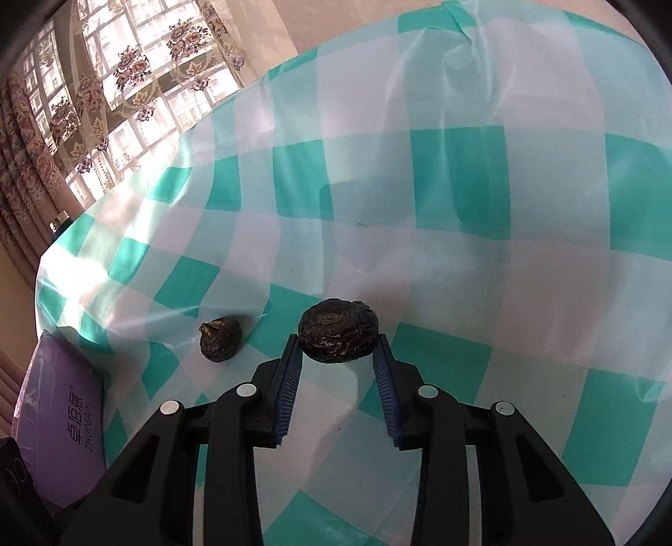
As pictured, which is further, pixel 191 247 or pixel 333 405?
pixel 191 247

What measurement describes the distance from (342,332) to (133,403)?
0.849ft

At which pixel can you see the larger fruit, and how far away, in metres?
(338, 330), 0.110 metres

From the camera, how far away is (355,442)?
11.4 centimetres

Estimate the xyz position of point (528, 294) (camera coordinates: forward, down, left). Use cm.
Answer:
(10.2, 0.8, -9.3)

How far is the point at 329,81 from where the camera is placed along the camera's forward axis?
121 mm

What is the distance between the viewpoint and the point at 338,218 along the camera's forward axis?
16.7 cm

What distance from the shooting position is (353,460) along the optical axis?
108 millimetres

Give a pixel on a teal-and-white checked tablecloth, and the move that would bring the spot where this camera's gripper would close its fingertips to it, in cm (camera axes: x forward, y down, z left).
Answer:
(462, 177), offset (-2.0, -8.6, -6.0)

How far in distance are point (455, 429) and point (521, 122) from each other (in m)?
0.122

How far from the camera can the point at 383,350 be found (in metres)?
0.106

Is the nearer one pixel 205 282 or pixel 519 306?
pixel 519 306

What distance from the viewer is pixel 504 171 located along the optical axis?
9.4 cm

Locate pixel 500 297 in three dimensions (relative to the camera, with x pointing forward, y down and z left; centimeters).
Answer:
(11.3, 1.0, -8.3)

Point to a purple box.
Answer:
(63, 424)

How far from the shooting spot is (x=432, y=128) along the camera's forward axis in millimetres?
107

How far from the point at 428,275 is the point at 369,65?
12.4 centimetres

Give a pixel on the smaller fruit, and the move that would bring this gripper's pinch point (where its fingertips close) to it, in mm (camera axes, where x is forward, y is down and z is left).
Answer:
(221, 338), offset (54, 10, 92)

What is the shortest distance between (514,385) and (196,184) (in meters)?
0.344

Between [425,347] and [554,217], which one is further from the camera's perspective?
[425,347]

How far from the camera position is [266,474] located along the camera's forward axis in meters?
0.114
